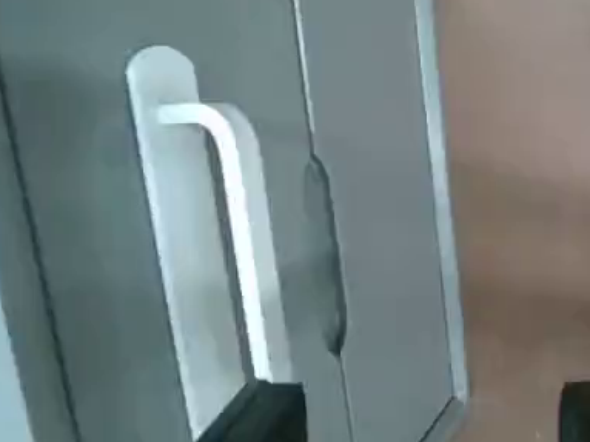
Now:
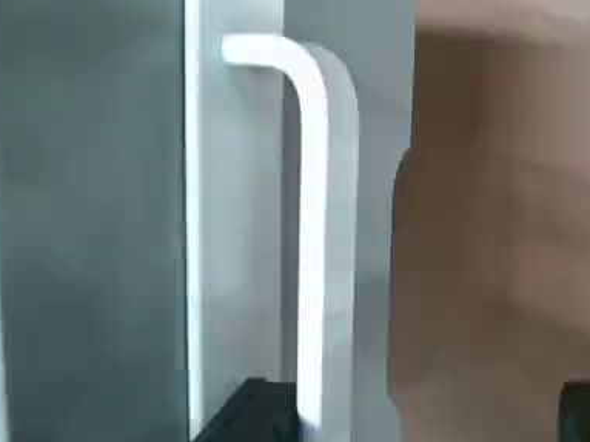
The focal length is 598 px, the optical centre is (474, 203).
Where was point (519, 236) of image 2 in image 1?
out of view
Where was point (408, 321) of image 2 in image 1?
[512, 308]
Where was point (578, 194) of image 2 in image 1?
out of view
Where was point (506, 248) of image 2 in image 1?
out of view
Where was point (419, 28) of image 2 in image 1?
[494, 32]
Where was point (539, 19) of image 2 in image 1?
out of view
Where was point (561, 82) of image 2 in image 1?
out of view
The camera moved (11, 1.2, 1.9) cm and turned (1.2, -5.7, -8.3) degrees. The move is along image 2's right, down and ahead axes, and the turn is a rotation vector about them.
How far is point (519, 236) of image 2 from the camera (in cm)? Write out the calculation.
Same point in image 1: out of view, so can't triangulate
Estimated depth: about 39.1 cm
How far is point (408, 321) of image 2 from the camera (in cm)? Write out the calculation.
Same point in image 1: (512, 308)
Lens distortion: small
With the camera's turn undone = (512, 308) rotated by (-1.2, 5.7, 8.3) degrees = (556, 331)
Disparity in x = 556 - 408 = 148 px
Pixels from centre = 556 - 474 = 82 px
Depth = (focal length * move right - pixels from centre * move ahead) / disparity = (598 * 11 - 82 * 1.9) / 148 = (6578 - 155.8) / 148 = 6422.2 / 148 = 43.4 cm
